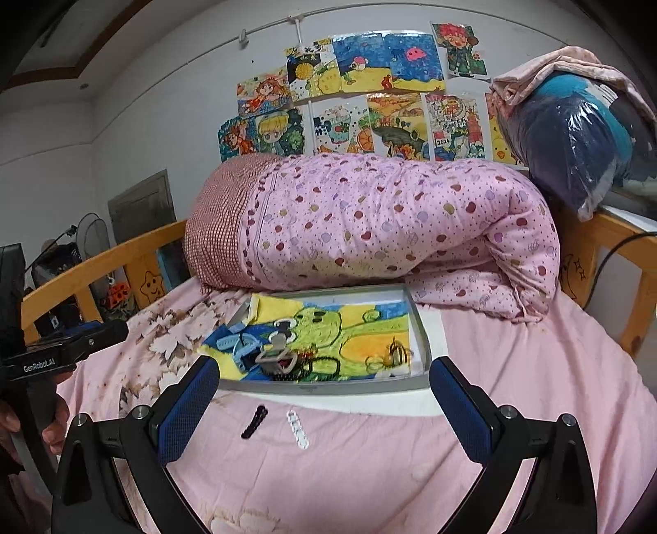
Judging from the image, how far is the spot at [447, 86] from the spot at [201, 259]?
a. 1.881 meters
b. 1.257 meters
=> b.
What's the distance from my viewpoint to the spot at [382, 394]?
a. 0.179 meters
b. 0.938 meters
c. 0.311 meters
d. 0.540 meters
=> c.
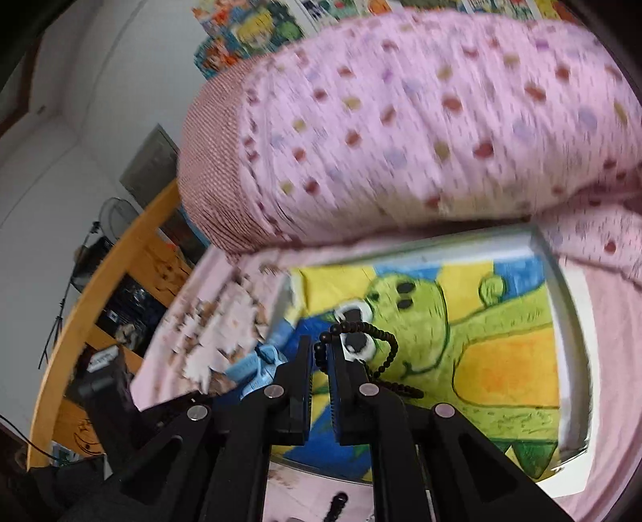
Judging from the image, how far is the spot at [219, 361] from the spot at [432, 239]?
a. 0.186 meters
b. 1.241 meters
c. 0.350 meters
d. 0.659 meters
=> c.
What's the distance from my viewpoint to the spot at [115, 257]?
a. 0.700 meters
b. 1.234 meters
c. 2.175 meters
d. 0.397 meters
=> d.
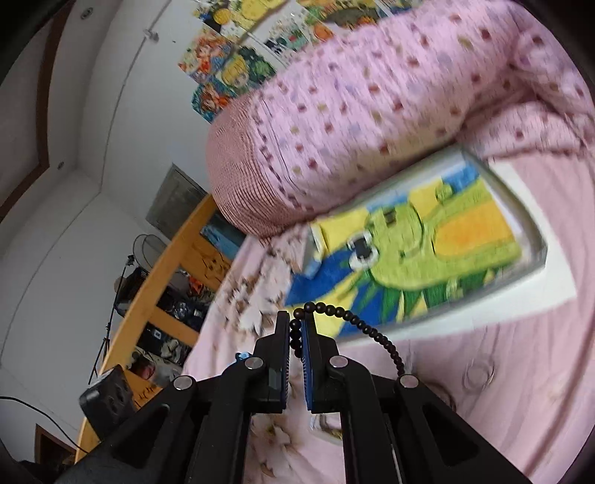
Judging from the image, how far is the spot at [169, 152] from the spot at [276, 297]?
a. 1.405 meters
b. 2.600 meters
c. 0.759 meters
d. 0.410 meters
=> a.
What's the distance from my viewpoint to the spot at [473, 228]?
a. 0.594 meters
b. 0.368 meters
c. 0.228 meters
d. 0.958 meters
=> c.
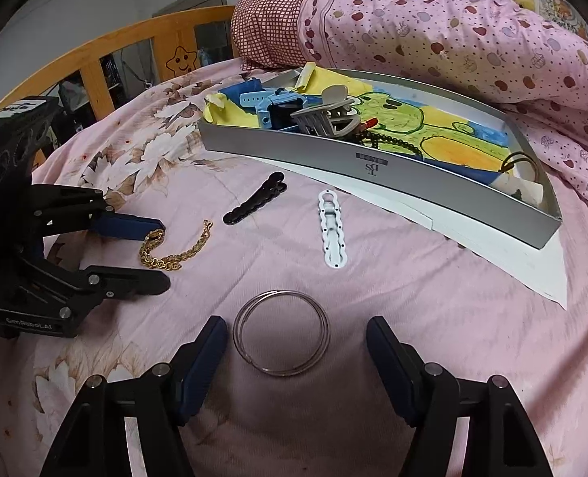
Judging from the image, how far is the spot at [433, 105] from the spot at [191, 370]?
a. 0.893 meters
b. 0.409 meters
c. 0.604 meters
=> b.
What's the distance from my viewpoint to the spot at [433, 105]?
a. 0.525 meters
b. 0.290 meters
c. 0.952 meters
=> b.
